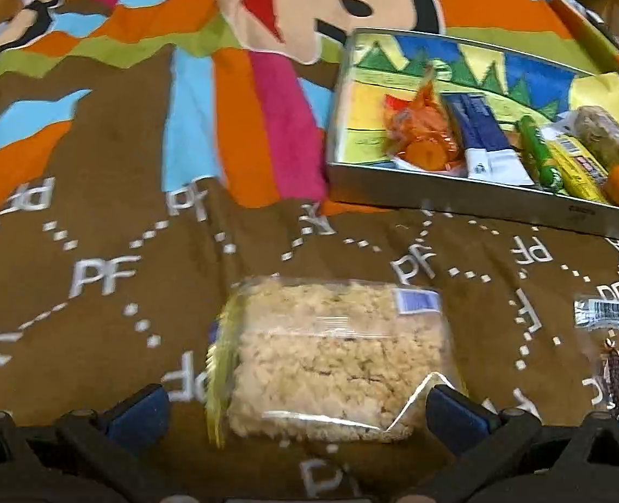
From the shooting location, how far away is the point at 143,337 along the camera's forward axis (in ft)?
0.528

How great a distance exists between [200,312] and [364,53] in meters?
0.354

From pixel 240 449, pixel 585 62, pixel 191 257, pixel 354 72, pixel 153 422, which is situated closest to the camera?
pixel 153 422

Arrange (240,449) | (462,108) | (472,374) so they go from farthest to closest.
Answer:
1. (462,108)
2. (472,374)
3. (240,449)

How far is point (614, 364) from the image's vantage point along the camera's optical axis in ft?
0.565

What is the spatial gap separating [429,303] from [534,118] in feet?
0.948

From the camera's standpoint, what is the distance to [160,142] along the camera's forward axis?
0.240 m

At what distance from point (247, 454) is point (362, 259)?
12.4 centimetres

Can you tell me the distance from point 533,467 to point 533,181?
0.229m

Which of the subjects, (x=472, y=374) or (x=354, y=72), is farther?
(x=354, y=72)

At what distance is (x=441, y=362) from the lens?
0.157 m

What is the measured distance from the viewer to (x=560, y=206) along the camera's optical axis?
0.237 m

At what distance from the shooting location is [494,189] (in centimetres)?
24.2

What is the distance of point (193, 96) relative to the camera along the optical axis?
0.941ft

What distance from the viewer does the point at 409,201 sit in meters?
0.264

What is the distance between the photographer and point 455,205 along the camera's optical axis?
25.9 centimetres

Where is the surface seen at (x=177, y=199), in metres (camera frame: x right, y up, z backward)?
(-0.074, 0.030, -0.218)

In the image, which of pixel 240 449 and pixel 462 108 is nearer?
pixel 240 449

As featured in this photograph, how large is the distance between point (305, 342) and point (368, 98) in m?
0.271

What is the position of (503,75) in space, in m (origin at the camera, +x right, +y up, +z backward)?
(0.217, 0.202, -0.385)

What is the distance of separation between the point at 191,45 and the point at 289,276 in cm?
28.2

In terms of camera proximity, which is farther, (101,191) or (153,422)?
(101,191)

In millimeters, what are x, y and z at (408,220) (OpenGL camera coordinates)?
(64, 20, -256)
